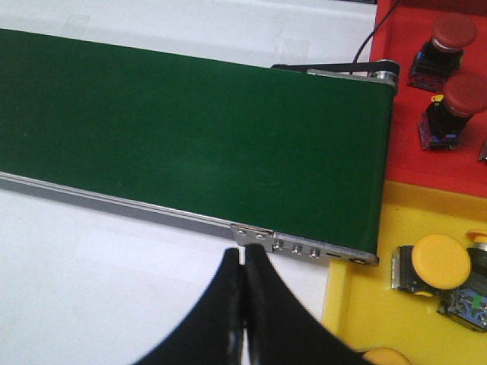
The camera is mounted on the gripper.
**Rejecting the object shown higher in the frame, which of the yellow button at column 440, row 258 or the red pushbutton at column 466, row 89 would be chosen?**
the yellow button

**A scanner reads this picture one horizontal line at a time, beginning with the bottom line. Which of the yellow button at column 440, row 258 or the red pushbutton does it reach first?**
the yellow button

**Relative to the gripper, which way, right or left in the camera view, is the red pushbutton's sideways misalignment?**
right

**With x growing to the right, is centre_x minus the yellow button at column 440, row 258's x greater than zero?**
no

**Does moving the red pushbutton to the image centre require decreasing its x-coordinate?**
yes

